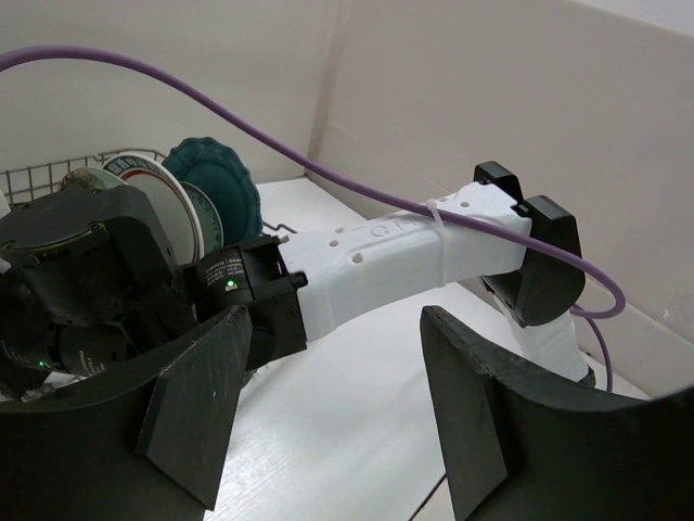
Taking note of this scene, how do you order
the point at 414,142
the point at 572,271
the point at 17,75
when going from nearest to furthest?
the point at 572,271, the point at 17,75, the point at 414,142

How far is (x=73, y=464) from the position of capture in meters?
0.06

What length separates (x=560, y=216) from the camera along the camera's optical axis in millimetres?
299

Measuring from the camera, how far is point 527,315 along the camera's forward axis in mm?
359

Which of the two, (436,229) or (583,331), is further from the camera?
(583,331)

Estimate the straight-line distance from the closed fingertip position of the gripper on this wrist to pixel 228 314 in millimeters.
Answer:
36

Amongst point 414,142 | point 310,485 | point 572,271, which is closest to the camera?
point 572,271

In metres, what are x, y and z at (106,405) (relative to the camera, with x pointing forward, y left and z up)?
(0.066, 0.038, -0.022)

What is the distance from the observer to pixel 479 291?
3.053ft

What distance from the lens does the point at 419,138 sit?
37.35 inches

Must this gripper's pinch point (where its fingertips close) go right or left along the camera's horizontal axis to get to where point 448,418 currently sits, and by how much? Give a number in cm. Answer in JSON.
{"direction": "right", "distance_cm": 3.2}

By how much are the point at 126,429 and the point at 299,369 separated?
525 millimetres

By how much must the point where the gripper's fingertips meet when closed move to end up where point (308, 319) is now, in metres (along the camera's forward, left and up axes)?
(0.127, 0.021, -0.018)

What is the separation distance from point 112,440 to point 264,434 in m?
0.45

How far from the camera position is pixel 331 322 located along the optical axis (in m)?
0.29

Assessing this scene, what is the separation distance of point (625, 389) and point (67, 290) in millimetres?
885

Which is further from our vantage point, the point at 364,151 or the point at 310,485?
the point at 364,151

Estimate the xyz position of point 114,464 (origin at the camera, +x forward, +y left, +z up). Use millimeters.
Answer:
(66, 37, -31)

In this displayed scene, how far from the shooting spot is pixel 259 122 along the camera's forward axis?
957 millimetres

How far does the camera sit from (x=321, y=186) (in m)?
1.14

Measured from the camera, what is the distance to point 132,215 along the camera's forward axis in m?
0.21

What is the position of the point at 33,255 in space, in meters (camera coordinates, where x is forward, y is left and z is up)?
(0.191, 0.144, 0.005)

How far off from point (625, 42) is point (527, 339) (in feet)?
1.82

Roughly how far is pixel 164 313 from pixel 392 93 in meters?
0.85

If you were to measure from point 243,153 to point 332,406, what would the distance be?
2.115 feet

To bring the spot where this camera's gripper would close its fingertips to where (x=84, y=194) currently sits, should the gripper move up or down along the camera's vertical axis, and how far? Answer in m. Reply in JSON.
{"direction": "up", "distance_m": 0.055}
